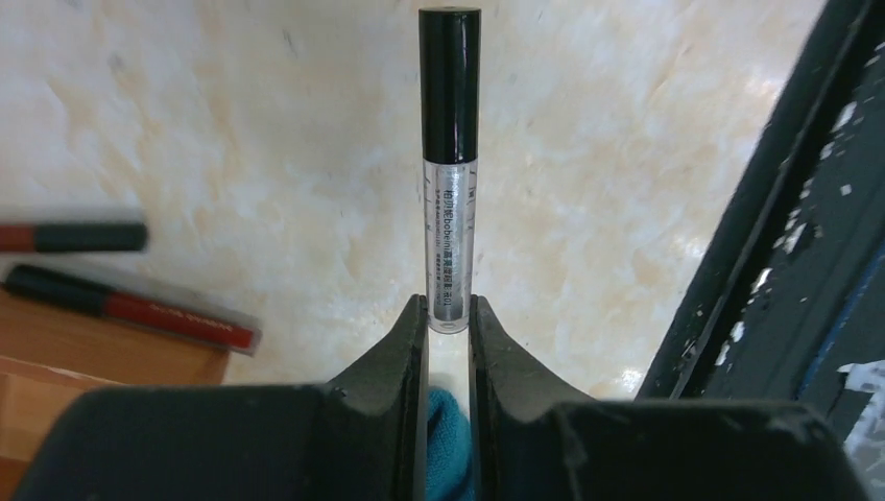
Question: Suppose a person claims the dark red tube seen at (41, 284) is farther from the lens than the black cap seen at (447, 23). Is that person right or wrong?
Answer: right

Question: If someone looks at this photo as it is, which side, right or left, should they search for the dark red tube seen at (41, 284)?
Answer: left

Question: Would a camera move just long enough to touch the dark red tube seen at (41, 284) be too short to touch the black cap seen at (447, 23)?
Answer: no

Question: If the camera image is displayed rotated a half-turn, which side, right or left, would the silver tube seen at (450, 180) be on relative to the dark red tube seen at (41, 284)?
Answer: left

